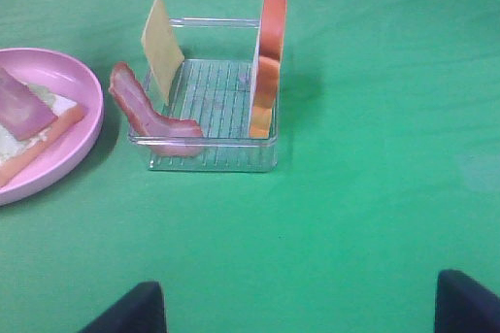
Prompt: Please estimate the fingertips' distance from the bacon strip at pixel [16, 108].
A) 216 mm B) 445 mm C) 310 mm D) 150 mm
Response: B

